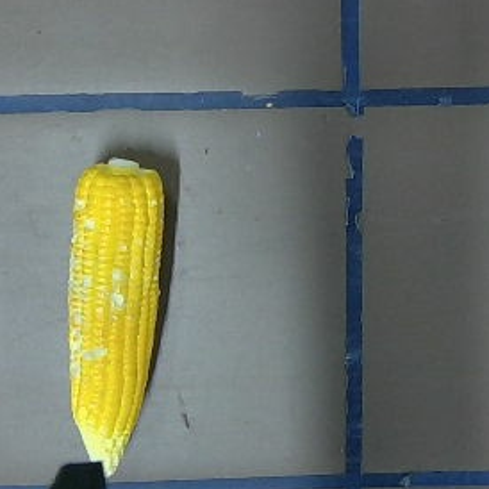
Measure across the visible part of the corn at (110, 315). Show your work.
True size ≈ 4.7 cm
Edges: (68, 313), (156, 319)
Apparent size = √((156 − 68)² + (319 − 313)²) = 88 px
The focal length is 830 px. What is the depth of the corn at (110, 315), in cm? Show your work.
Depth = focal length × true size / apparent size = 830 × 4.7 / 88 = 44.3 cm
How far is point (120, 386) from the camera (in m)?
0.452
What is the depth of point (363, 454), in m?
0.513
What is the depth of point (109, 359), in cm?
44.5
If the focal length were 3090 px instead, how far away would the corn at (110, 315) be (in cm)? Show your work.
Depth = focal length × true size / apparent size = 3090 × 4.7 / 88 = 165.0 cm
